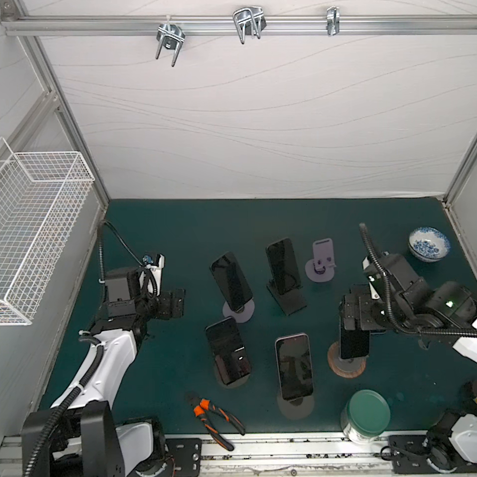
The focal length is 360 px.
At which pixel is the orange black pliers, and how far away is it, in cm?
(202, 407), 81.0 cm
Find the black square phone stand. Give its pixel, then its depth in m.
(290, 298), 0.993 m
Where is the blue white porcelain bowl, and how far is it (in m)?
(426, 244), 1.110 m
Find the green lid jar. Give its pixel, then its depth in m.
(366, 412), 0.714 m
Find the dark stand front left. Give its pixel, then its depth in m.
(235, 383), 0.804 m
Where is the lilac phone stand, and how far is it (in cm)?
(321, 268), 100.7 cm
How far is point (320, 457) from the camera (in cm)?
76.6
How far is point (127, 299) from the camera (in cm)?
67.4
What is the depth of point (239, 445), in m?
0.78
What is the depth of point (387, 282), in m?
0.57
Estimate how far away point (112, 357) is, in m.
0.54
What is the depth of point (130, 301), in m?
0.68
